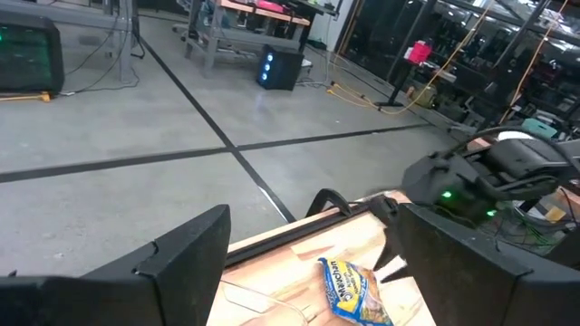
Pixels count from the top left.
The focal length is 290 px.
Input: Say which is more distant from the camera: the spot at [189, 25] or the spot at [313, 167].
Output: the spot at [189, 25]
Input: If I'm looking through this camera, how far away is the spot at [267, 82] (feet)?
Output: 12.3 ft
Input: How much further from the lens than the spot at [147, 270] is the spot at [329, 267] (feet)?
Output: 1.6 ft
Input: Now find how far the spot at [267, 82] is from the spot at [189, 25]. Answer in feet.
Output: 3.8 ft
Input: Estimate how far from the lens the spot at [454, 68] is. Answer in feet.
Output: 13.7 ft
